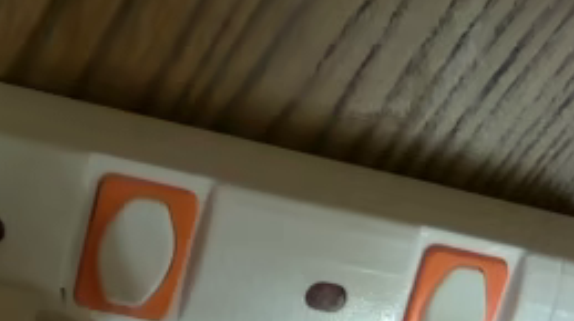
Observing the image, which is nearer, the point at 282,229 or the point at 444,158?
the point at 282,229

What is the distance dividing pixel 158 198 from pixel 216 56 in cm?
2.7

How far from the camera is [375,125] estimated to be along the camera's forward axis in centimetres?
13.0

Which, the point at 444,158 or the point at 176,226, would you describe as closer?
the point at 176,226

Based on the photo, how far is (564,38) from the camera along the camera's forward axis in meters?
0.128

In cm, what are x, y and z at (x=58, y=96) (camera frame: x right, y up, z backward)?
(-3.7, 1.0, -11.3)

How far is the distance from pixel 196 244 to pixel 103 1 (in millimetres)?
40

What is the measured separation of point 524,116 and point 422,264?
35 millimetres

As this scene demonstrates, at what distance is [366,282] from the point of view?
117 millimetres

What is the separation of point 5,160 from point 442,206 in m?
0.073

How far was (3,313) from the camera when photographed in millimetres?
87

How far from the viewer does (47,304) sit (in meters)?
0.092

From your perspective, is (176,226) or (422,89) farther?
(422,89)

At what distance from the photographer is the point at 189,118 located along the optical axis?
12.2cm

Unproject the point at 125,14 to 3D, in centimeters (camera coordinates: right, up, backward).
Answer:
(-2.6, 2.3, -11.1)

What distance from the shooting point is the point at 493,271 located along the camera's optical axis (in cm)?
12.3

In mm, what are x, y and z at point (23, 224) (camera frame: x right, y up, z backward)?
(-39, -9, -101)

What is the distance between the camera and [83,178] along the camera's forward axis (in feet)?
0.334

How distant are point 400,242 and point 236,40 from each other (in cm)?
4.2

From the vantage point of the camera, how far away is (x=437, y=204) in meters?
0.128

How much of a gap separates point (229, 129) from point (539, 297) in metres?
0.059
